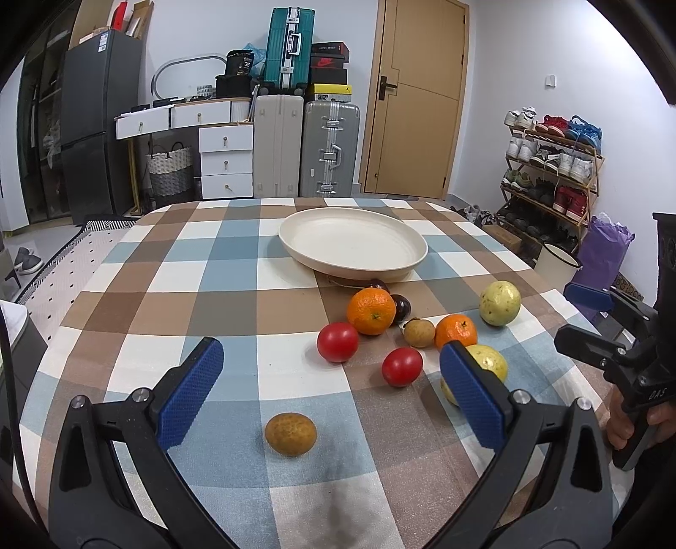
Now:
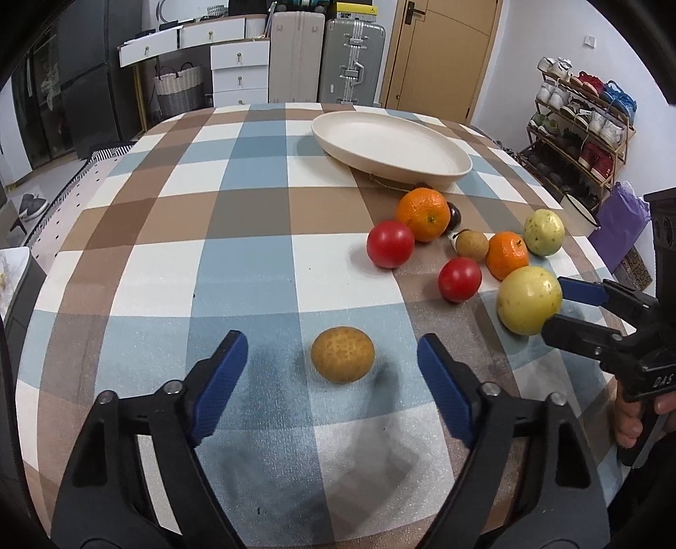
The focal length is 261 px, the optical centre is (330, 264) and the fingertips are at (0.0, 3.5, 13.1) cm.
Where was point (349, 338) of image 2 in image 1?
[292, 422]
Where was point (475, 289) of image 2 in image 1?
[417, 374]
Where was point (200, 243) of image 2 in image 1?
[181, 339]
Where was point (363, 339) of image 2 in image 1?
[304, 423]
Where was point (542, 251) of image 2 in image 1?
[498, 322]
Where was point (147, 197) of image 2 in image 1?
[137, 291]
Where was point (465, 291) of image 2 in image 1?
[406, 377]
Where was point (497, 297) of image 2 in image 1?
[440, 378]
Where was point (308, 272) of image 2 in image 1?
[269, 367]
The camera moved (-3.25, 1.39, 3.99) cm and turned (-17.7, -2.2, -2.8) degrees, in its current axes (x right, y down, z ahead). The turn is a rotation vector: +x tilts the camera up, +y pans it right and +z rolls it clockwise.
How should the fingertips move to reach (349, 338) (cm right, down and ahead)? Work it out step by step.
Same point in image 1: (292, 422)
Lens distortion: too large to triangulate
Depth ≈ 13.2 cm
Right of the camera ≈ 1.0 cm
Down from the camera ≈ 3.9 cm
From the fingertips = (right, down, depth) - fingertips = (1.0, 3.9, 13.2) - (0.0, 3.5, 13.1) = (1.0, 0.4, 0.1) cm
Between the fingers? yes
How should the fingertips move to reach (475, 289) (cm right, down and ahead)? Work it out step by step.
Same point in image 1: (417, 374)
Lens distortion: too large to triangulate
Depth ≈ 17.2 cm
Right of the camera ≈ 10.8 cm
Down from the camera ≈ 1.8 cm
From the fingertips = (right, down, depth) - fingertips = (10.8, 1.8, 17.2) - (0.0, 3.5, 13.1) = (10.8, -1.7, 4.1) cm
Between the fingers? no
